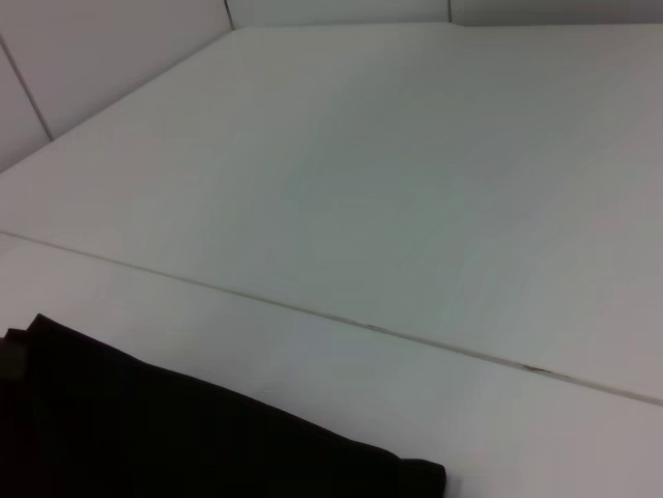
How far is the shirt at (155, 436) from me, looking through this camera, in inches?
15.3 inches.
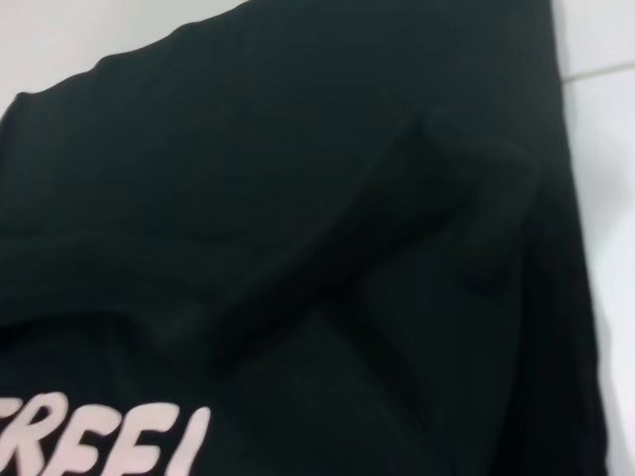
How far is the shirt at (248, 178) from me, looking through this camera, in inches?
15.0 inches.
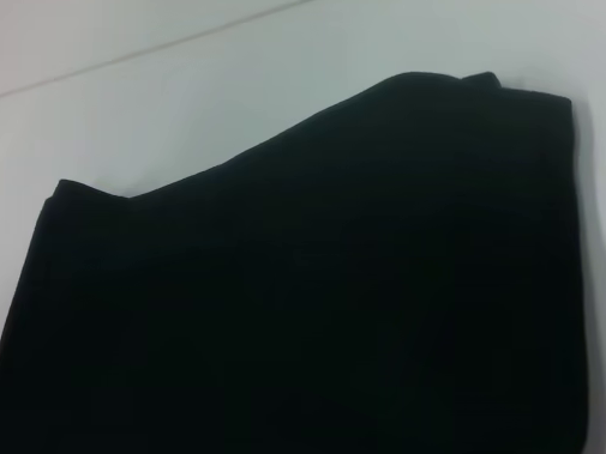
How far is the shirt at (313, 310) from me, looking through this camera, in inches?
10.8 inches.
